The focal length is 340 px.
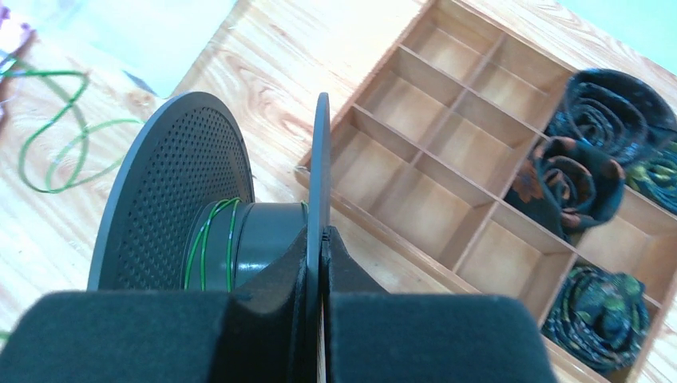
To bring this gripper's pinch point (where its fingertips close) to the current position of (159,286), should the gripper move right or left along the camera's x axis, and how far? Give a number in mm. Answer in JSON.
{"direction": "left", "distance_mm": 62}

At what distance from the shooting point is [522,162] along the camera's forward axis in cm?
32.8

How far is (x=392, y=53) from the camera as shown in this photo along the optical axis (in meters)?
0.355

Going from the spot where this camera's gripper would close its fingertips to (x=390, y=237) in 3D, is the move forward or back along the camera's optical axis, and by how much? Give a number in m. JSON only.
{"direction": "forward", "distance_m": 0.163}

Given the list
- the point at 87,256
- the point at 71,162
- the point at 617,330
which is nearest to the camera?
the point at 617,330

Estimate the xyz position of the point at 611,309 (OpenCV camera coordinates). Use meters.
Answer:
(0.231, 0.101, 0.283)

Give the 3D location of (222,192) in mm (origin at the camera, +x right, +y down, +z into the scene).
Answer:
(-61, 2, 185)

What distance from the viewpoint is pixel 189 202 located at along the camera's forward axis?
15.3cm

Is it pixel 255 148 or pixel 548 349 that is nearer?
pixel 548 349

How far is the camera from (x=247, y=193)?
223mm

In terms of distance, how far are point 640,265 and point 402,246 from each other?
0.840ft

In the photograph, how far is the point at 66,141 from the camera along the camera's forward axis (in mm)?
373

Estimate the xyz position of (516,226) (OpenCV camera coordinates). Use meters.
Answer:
(0.181, 0.037, 0.340)

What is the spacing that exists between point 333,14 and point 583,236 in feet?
1.194

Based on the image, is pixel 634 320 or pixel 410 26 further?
pixel 410 26

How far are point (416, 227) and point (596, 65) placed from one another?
0.308 meters

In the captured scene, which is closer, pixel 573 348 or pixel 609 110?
pixel 573 348

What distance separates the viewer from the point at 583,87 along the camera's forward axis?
34.5 centimetres

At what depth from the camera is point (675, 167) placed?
1.134 ft

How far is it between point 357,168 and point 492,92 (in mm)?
185

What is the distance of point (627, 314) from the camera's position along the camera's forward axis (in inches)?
11.06

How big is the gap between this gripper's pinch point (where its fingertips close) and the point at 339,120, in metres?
0.206

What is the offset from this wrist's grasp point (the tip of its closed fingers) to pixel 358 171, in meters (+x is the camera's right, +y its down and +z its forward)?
(0.031, -0.039, 0.221)

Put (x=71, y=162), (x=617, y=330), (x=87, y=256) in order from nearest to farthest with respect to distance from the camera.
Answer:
1. (x=617, y=330)
2. (x=87, y=256)
3. (x=71, y=162)

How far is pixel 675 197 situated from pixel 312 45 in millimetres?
409

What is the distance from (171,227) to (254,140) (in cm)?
25.0

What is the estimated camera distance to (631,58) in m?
0.417
